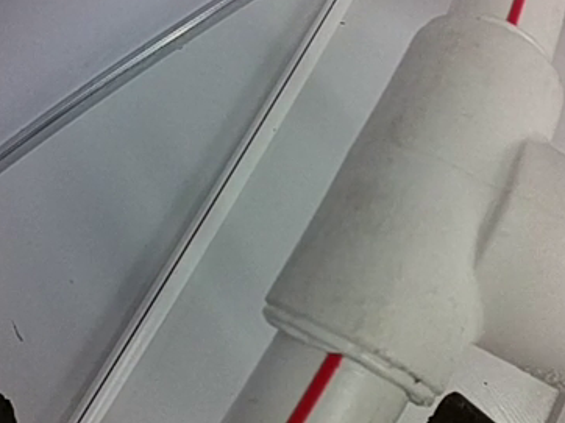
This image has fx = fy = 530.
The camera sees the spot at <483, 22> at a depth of 90 millimeters.
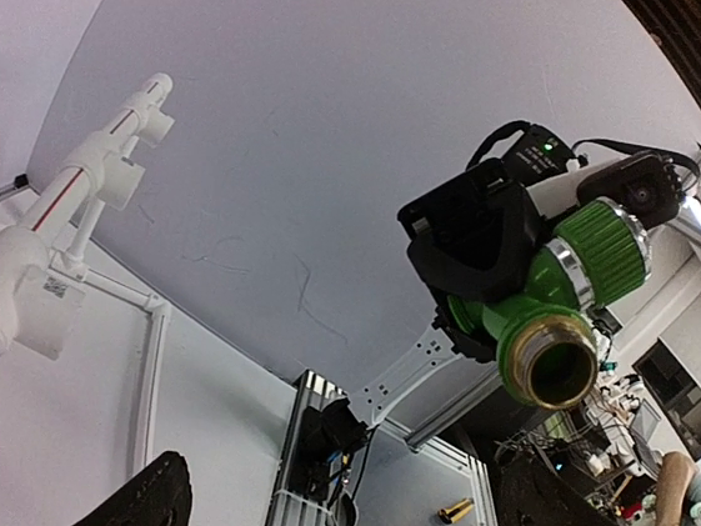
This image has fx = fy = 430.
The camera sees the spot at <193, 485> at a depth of 529 millimeters.
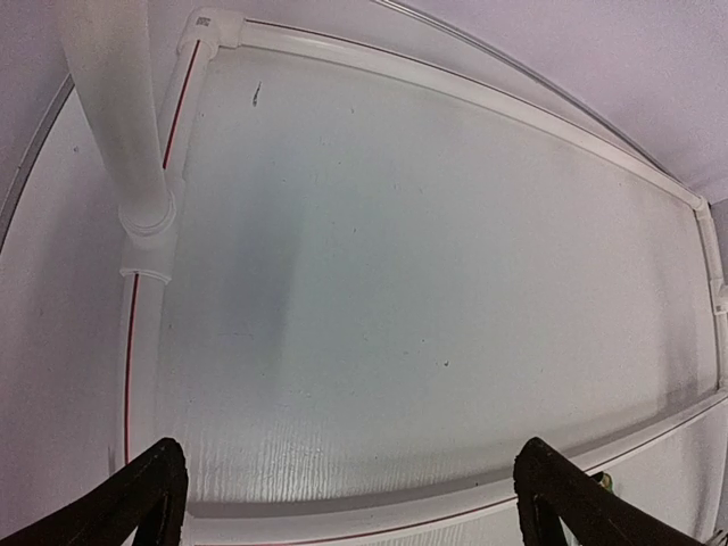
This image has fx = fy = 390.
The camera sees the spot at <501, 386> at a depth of 302 millimeters.
